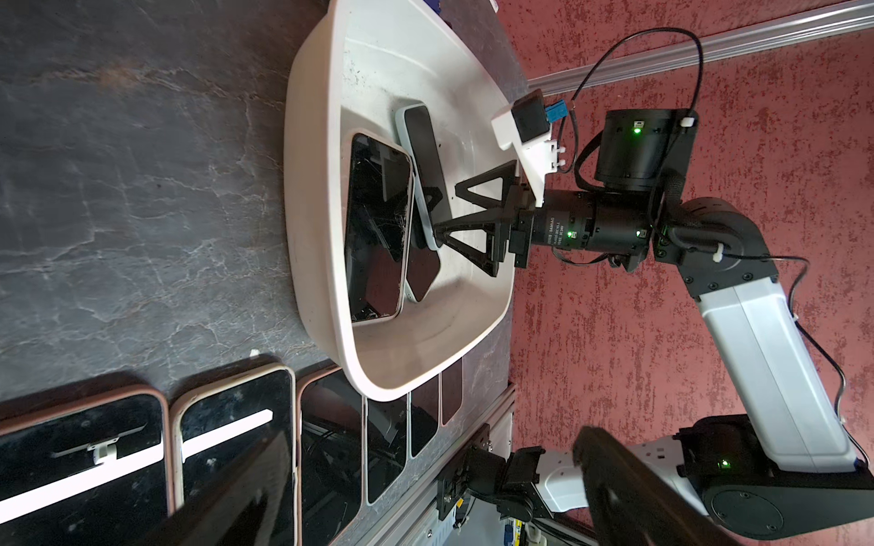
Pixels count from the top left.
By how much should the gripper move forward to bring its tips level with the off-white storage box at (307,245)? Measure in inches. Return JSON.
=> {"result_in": 4.5}
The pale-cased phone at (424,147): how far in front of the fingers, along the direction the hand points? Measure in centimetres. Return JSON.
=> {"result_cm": 31.4}
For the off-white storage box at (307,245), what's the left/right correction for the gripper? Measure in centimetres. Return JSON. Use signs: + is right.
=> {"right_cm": -7.8}
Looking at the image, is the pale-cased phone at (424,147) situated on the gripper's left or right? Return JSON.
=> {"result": "left"}
